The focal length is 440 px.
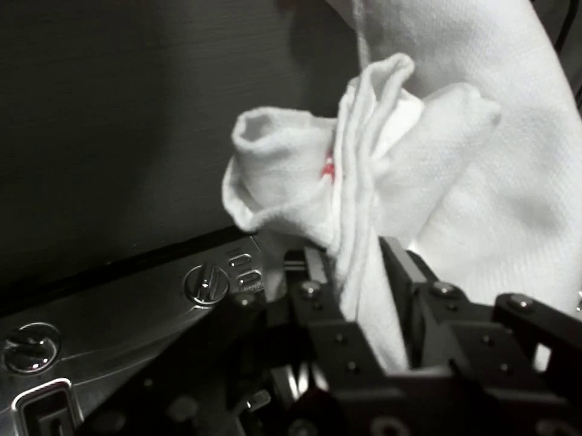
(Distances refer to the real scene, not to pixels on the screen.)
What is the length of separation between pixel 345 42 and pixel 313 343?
0.801 feet

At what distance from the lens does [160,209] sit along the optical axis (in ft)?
1.062

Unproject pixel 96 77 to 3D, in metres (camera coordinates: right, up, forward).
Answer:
(-0.101, 0.073, 0.225)

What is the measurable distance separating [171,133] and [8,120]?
9.0 centimetres

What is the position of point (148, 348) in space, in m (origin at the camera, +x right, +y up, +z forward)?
(-0.091, -0.083, 0.277)

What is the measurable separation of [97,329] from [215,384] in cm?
21.1

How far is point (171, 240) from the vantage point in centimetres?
35.3

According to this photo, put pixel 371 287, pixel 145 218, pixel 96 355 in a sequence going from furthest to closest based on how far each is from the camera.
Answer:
pixel 145 218 → pixel 96 355 → pixel 371 287

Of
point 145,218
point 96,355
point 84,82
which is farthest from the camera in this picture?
point 145,218

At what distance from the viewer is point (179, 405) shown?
8.8 centimetres

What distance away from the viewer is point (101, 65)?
0.729 ft

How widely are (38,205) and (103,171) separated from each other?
4.5 cm

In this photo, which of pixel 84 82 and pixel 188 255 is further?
pixel 188 255

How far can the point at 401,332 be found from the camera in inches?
5.46

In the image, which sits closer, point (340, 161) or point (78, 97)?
point (340, 161)

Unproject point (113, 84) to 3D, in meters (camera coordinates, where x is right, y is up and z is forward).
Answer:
(-0.095, 0.071, 0.233)

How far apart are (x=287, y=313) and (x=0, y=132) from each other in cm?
19.2

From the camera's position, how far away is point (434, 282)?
0.445ft

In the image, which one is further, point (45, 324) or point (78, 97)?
point (45, 324)

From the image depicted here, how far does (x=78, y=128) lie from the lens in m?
0.243

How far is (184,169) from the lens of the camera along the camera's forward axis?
1.004ft

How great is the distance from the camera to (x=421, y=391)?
0.095 metres

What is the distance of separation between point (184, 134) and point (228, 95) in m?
0.037
